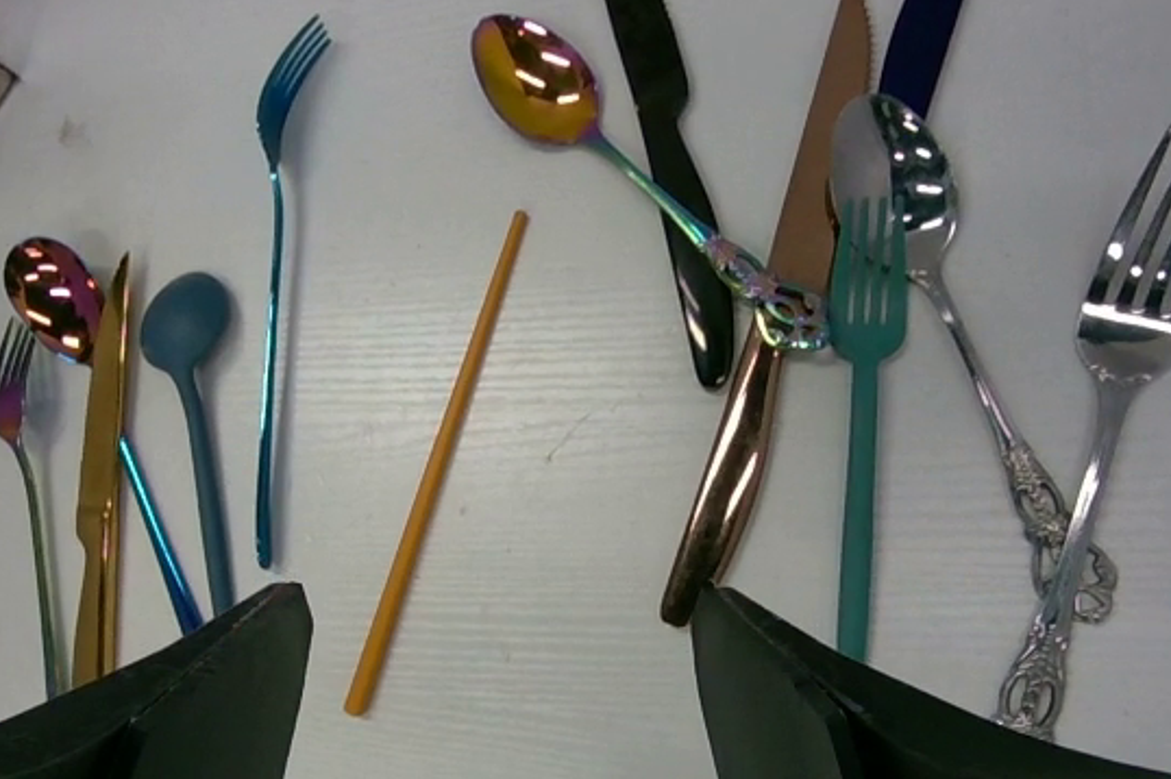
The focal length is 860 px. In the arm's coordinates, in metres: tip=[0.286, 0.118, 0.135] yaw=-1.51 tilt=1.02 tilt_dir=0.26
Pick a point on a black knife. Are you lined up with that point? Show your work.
Black knife: at (645, 35)
Where the gripper would land, going straight down: (633, 603)
Offset right in the image ≈ 0.011 m
Offset up in the image ≈ 0.193 m
Image right, in the arm's axes = (cos(yaw), sin(yaw)) = (cos(-1.51), sin(-1.51)) = (0.061, -0.998)
Image up, in the arm's axes = (-sin(yaw), cos(yaw)) = (0.998, 0.061)
Move = offset right × image right + offset up × image up = 0.011 × (0.061, -0.998) + 0.193 × (0.998, 0.061) = (0.193, 0.001) m
Target = tip + move = (0.286, 0.118) + (0.193, 0.001) = (0.479, 0.119) m
Distance to move = √(0.193² + 0.001²) = 0.193 m
Lined up (within 0.02 m)? 0.193 ≥ 0.02, so no
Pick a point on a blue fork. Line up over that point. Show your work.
Blue fork: at (307, 46)
Where the gripper would land, going straight down: (633, 603)
Offset right in the image ≈ -0.120 m
Offset up in the image ≈ 0.216 m
Image right, in the arm's axes = (cos(yaw), sin(yaw)) = (cos(-1.51), sin(-1.51)) = (0.061, -0.998)
Image up, in the arm's axes = (-sin(yaw), cos(yaw)) = (0.998, 0.061)
Move = offset right × image right + offset up × image up = -0.120 × (0.061, -0.998) + 0.216 × (0.998, 0.061) = (0.208, 0.133) m
Target = tip + move = (0.286, 0.118) + (0.208, 0.133) = (0.494, 0.251) m
Distance to move = √(0.208² + 0.133²) = 0.247 m
Lined up already (within 0.02 m)? 0.247 ≥ 0.02, so no
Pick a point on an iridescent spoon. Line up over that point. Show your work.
Iridescent spoon: at (538, 83)
Where the gripper would land, going straight down: (633, 603)
Offset right in the image ≈ -0.024 m
Offset up in the image ≈ 0.175 m
Image right, in the arm's axes = (cos(yaw), sin(yaw)) = (cos(-1.51), sin(-1.51)) = (0.061, -0.998)
Image up, in the arm's axes = (-sin(yaw), cos(yaw)) = (0.998, 0.061)
Move = offset right × image right + offset up × image up = -0.024 × (0.061, -0.998) + 0.175 × (0.998, 0.061) = (0.173, 0.035) m
Target = tip + move = (0.286, 0.118) + (0.173, 0.035) = (0.459, 0.153) m
Distance to move = √(0.173² + 0.035²) = 0.177 m
Lined up already (within 0.02 m)? 0.177 ≥ 0.02, so no
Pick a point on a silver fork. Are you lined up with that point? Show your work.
Silver fork: at (1139, 303)
Where the gripper would land, going straight down: (633, 603)
Offset right in the image ≈ 0.144 m
Offset up in the image ≈ 0.082 m
Image right, in the arm's axes = (cos(yaw), sin(yaw)) = (cos(-1.51), sin(-1.51)) = (0.061, -0.998)
Image up, in the arm's axes = (-sin(yaw), cos(yaw)) = (0.998, 0.061)
Move = offset right × image right + offset up × image up = 0.144 × (0.061, -0.998) + 0.082 × (0.998, 0.061) = (0.091, -0.139) m
Target = tip + move = (0.286, 0.118) + (0.091, -0.139) = (0.377, -0.021) m
Distance to move = √(0.091² + (-0.139)²) = 0.166 m
Lined up (within 0.02 m)? 0.166 ≥ 0.02, so no
